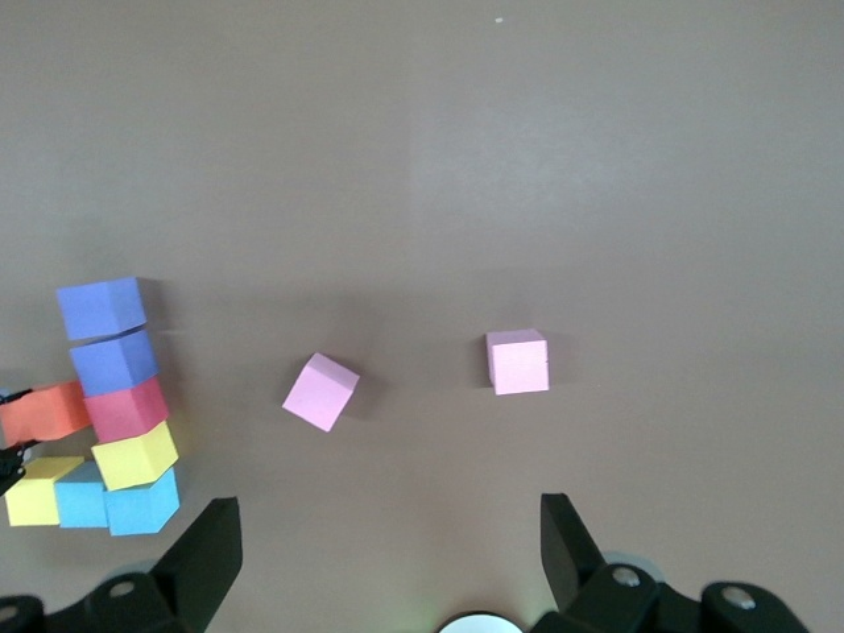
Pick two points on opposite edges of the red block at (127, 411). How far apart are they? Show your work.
Real span ≈ 5.8 cm
Edges: (121, 391), (135, 436)
Span in the image = √((135 - 121)² + (436 - 391)²) = 47 px
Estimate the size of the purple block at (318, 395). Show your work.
Real span ≈ 7.5 cm
Edges: (305, 419), (337, 364)
Span in the image = √((337 - 305)² + (419 - 364)²) = 64 px
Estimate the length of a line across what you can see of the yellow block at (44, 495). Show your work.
Real span ≈ 8.6 cm
Edges: (43, 458), (46, 523)
Span in the image = √((46 - 43)² + (523 - 458)²) = 65 px
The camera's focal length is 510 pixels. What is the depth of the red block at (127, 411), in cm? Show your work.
Distance from the camera = focal length · real span / span in the image = 510 · 5.8 / 47 = 62.9 cm
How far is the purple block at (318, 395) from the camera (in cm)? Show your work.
Distance from the camera = focal length · real span / span in the image = 510 · 7.5 / 64 = 59.8 cm
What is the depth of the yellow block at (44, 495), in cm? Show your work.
Distance from the camera = focal length · real span / span in the image = 510 · 8.6 / 65 = 67.5 cm
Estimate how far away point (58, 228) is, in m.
0.62
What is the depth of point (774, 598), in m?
0.10
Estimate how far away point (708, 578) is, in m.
0.70
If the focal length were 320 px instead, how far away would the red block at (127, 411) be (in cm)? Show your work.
Distance from the camera = focal length · real span / span in the image = 320 · 5.8 / 47 = 39.5 cm
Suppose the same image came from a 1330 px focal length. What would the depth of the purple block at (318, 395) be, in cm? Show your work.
Distance from the camera = focal length · real span / span in the image = 1330 · 7.5 / 64 = 155.9 cm
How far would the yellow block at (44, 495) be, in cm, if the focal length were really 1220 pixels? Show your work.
Distance from the camera = focal length · real span / span in the image = 1220 · 8.6 / 65 = 161.4 cm
